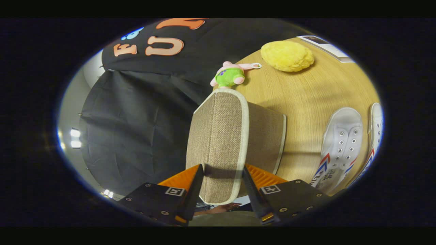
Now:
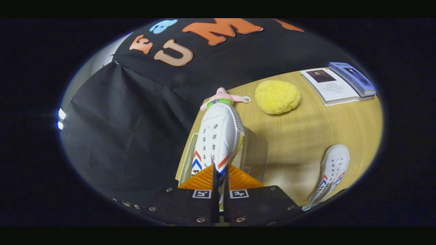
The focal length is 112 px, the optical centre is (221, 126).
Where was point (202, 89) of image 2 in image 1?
[210, 70]
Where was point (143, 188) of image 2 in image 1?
hidden
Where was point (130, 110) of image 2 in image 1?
[144, 106]
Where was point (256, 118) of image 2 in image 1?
[274, 80]
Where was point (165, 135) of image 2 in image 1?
[186, 121]
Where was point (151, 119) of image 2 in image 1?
[168, 109]
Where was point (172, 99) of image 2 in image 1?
[183, 85]
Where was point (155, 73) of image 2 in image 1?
[156, 66]
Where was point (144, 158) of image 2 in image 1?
[171, 148]
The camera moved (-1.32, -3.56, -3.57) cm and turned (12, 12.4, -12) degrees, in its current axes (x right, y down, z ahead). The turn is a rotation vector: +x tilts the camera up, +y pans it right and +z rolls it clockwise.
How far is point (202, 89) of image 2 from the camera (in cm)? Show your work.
Match in image 1: (210, 70)
Lens distortion: too large to triangulate
Depth ≈ 83.7 cm
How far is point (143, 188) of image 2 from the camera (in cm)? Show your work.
Match in image 1: hidden, so can't triangulate
Depth ≈ 64.6 cm
